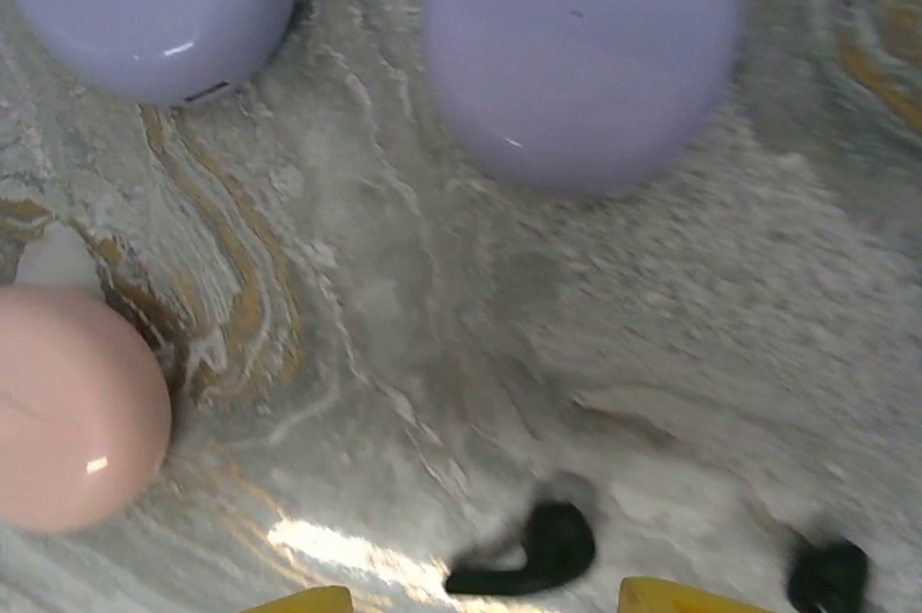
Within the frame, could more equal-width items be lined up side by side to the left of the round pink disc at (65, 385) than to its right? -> No
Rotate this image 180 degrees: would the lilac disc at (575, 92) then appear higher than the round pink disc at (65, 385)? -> No
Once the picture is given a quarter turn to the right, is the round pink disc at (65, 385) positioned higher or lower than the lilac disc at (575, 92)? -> Higher
